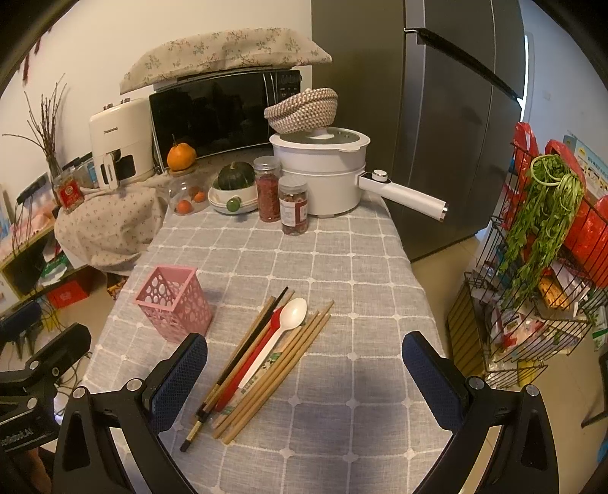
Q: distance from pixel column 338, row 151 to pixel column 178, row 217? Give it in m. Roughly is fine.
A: The distance is about 0.45 m.
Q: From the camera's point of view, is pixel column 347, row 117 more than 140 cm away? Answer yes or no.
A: No
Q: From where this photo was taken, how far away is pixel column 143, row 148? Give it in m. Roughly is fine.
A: Somewhere near 0.54 m.
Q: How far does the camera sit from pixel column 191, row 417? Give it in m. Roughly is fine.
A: Depth: 0.23 m.
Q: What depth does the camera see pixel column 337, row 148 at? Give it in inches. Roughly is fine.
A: The depth is 16 in.
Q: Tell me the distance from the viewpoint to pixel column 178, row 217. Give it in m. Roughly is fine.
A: Roughly 0.57 m.
